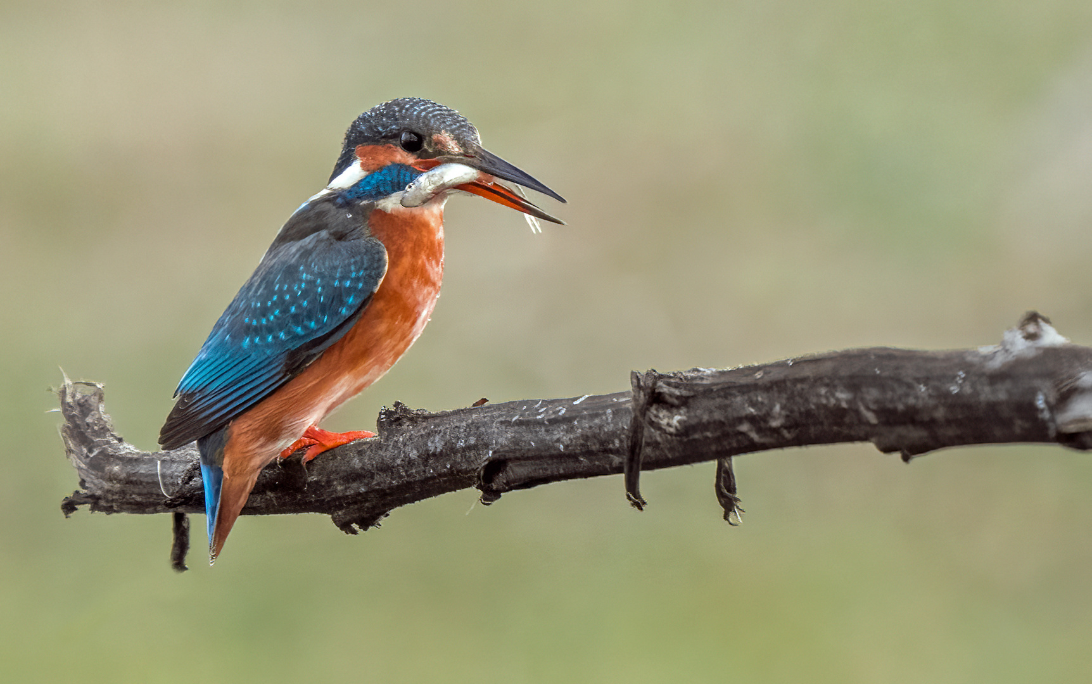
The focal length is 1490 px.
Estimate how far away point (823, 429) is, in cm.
28.7
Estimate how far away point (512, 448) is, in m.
0.331
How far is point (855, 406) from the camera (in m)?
0.282
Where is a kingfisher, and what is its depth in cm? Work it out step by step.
Location: (333, 297)
Endpoints: (209, 560), (464, 117)
Span in pixels = √((464 - 209)² + (560 - 117)²) = 511 px
True span ≈ 12.8 cm
Distance from the camera = focal length × true span / span in pixels = 1490 × 12.8 / 511 = 37.3 cm
